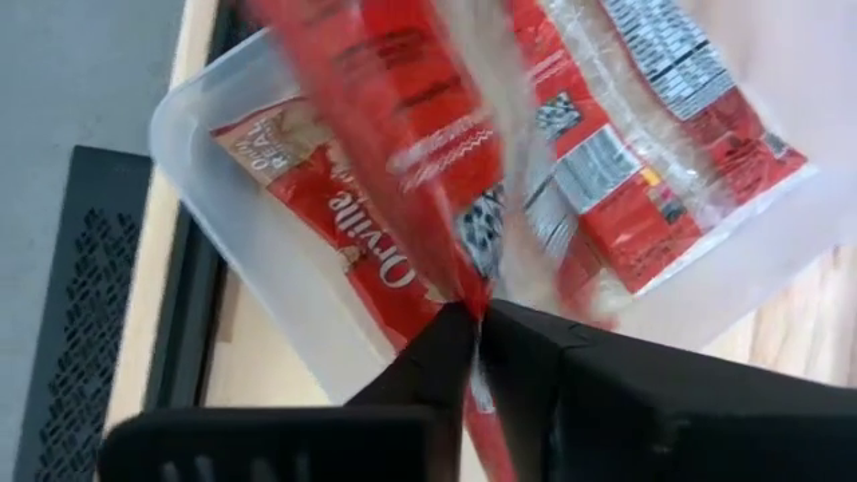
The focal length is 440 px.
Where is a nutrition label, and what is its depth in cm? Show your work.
Position in the image: (674, 54)
Edge pixels: (637, 65), (696, 24)
Size in the image = sqrt((696 - 637)^2 + (65 - 24)^2) = 72 px
Real size: about 3.4 cm
Distance from the camera = focal length * real size / size in the image = 440 * 3.4 / 72 = 20.8 cm
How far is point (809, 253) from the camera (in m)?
0.240
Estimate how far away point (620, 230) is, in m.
0.194
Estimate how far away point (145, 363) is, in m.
0.204
